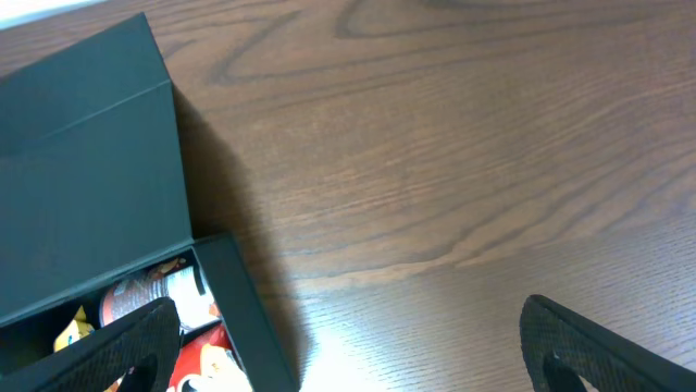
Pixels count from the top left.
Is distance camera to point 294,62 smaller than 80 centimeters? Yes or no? yes
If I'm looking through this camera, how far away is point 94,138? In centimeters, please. 35.7
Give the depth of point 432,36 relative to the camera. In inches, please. 13.7
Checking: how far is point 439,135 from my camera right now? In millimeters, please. 350
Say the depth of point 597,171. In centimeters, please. 34.2
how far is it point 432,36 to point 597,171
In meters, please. 0.209
